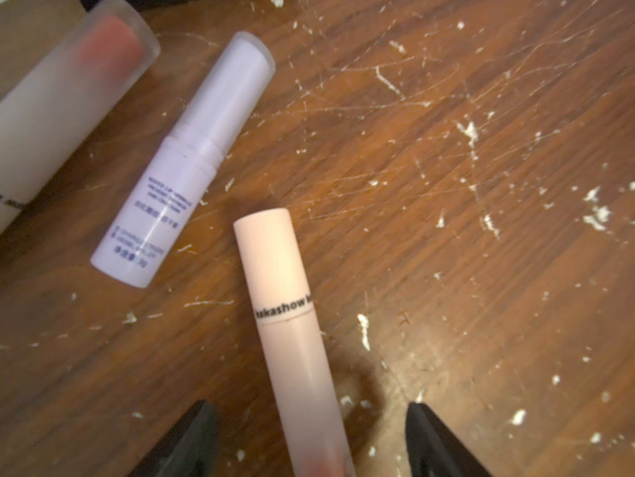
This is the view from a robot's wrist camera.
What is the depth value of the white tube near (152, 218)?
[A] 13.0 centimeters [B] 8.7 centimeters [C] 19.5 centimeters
B
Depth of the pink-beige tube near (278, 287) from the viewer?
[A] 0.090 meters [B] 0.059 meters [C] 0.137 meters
A
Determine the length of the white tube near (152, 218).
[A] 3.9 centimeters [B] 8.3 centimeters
B
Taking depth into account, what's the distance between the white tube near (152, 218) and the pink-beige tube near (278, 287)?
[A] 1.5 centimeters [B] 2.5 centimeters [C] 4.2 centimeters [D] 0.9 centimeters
C
